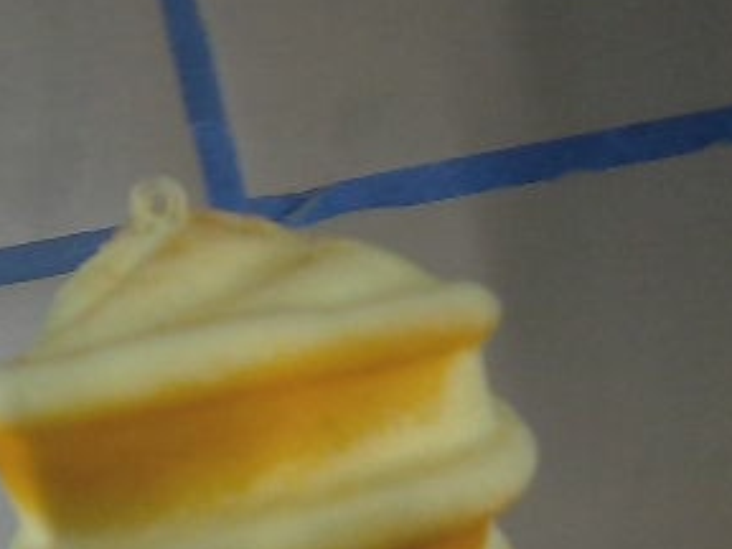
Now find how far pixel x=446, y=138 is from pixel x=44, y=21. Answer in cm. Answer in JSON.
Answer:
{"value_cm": 10.4}
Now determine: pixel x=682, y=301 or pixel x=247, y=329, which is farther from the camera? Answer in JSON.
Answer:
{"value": "pixel x=682, y=301"}
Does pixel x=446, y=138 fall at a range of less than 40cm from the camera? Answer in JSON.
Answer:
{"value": true}
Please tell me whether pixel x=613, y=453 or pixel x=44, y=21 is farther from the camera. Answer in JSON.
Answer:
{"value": "pixel x=613, y=453"}
